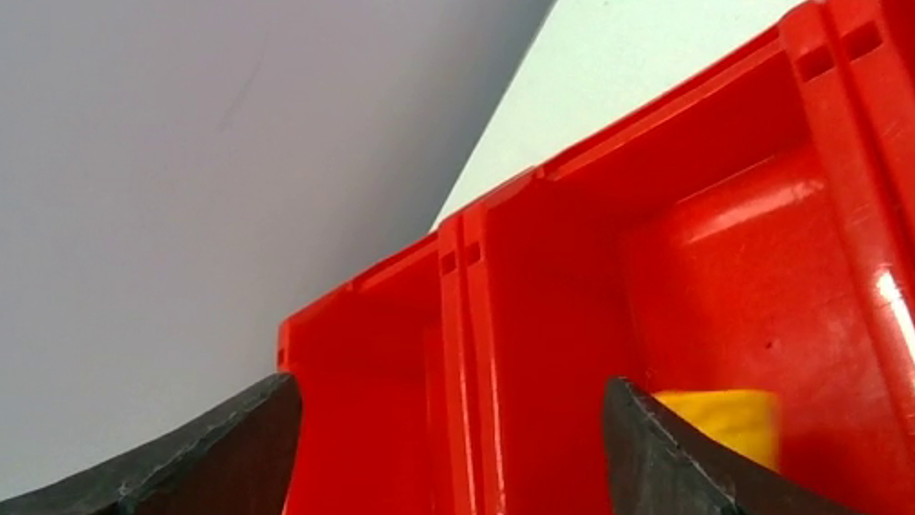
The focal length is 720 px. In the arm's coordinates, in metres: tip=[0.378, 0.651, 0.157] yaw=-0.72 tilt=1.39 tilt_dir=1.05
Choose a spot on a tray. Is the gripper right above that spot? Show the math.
Tray: at (459, 419)
Spot straight below the gripper: (739, 472)
Gap right in the picture: about -0.047 m
Gap up in the picture: about 0.012 m
Picture right, in the arm's axes = (cos(yaw), sin(yaw)) = (cos(-0.72), sin(-0.72)) = (0.752, -0.659)
Picture up, in the arm's axes = (-sin(yaw), cos(yaw)) = (0.659, 0.752)
Move = gap right * picture right + gap up * picture up = -0.047 * (0.752, -0.659) + 0.012 * (0.659, 0.752) = (-0.027, 0.040) m
New position = tip + move = (0.378, 0.651) + (-0.027, 0.040) = (0.351, 0.691) m
Length of the move = sqrt((-0.027)^2 + 0.040^2) = 0.048 m
Lined up (within 0.02 m)? 0.048 >= 0.02, so no
